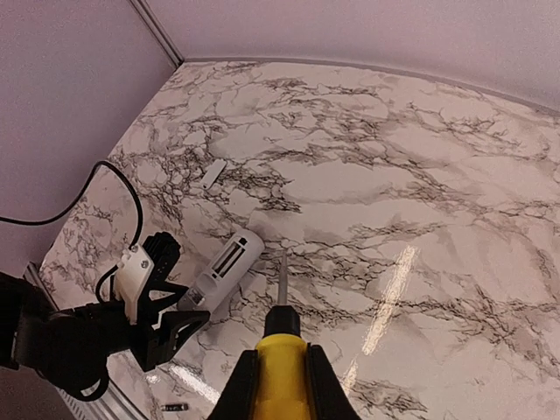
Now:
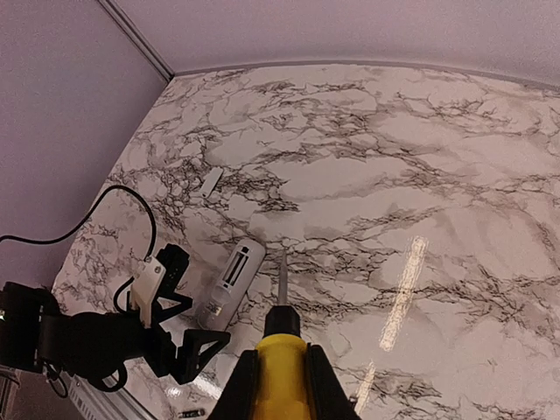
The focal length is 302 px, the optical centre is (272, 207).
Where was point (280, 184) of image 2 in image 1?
[284, 183]
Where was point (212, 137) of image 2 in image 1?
[217, 128]
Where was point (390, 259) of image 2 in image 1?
[389, 270]
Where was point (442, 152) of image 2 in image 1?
[449, 168]
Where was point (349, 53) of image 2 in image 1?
[364, 58]
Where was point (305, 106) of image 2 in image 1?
[316, 106]
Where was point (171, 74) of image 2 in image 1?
[181, 60]
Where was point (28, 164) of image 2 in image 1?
[27, 138]
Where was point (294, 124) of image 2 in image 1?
[303, 124]
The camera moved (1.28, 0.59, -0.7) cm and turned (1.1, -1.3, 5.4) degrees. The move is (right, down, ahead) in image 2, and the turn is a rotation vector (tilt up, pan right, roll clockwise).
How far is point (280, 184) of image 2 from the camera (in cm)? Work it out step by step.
Match in image 1: (284, 183)
Lens distortion: small
With the camera's turn undone = (284, 183) rotated by (-1.1, 1.3, -5.4) degrees = (289, 187)
Disparity in x = 289 − 280 = 9 px, too small to triangulate
Depth by eye ≈ 46.6 cm
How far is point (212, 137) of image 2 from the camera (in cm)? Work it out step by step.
Match in image 1: (217, 128)
Lens distortion: small
With the camera's turn undone = (217, 128) rotated by (-1.1, 1.3, -5.4) degrees = (217, 140)
Disparity in x = 217 − 212 = 5 px, too small to triangulate
Depth by eye ≈ 58.8 cm
